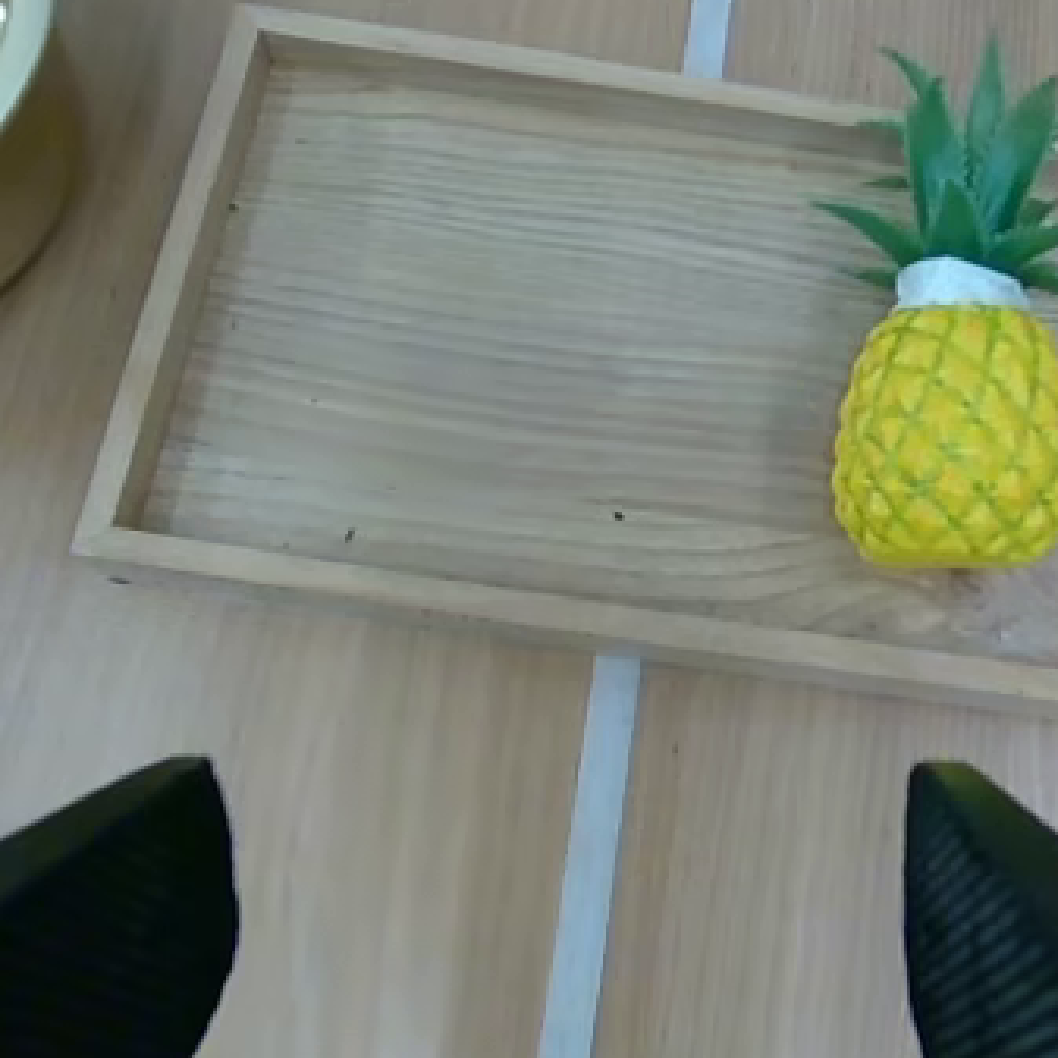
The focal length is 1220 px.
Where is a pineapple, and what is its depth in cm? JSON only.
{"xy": [959, 441], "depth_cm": 26.9}
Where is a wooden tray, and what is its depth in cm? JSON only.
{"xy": [503, 324], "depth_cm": 32.9}
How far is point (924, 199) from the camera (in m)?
0.296
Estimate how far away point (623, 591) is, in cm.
31.0
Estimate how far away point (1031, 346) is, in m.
0.281
